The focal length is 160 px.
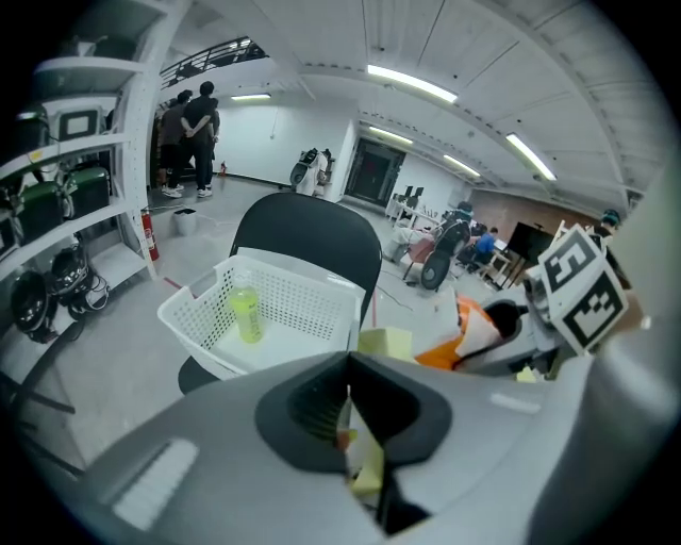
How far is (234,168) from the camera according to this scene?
360.2 centimetres

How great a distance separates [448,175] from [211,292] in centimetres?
676.0

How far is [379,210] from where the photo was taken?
5.541 metres

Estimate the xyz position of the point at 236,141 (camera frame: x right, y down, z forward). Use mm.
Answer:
(-3047, -3683, 3199)

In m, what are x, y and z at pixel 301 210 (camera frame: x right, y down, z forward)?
(-0.124, -0.175, 0.423)

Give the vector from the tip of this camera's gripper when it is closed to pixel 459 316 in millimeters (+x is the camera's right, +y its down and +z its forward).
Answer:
(109, -8, 33)

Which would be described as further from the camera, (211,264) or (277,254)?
(211,264)

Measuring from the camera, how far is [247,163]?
3.534 m

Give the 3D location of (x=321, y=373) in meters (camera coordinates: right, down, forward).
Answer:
(-0.013, 0.052, 0.075)

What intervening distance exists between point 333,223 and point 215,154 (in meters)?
5.911

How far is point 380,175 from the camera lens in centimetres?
515.1

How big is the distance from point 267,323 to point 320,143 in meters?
4.307

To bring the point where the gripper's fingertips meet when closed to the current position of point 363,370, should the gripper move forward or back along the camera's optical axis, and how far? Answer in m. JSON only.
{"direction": "back", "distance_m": 0.024}

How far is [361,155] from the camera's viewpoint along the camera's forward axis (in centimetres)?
489.5

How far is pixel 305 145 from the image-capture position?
3.261 metres

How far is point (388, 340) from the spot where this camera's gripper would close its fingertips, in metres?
0.481

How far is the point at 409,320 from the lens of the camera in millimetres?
1311

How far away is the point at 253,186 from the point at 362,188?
12.085 feet

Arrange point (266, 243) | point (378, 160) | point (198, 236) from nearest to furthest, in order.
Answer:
point (266, 243), point (198, 236), point (378, 160)

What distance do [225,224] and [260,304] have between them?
2046 millimetres

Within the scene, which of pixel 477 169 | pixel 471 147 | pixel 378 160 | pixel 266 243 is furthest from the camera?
pixel 378 160

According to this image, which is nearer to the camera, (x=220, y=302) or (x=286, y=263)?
(x=220, y=302)

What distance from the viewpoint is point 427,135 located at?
3.333m

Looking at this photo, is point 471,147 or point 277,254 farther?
point 471,147

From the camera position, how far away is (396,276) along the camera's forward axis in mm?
1935

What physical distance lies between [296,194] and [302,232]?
0.115 metres

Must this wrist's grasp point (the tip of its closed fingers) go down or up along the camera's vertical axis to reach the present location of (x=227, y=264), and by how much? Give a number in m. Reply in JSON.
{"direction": "up", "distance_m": 0.074}
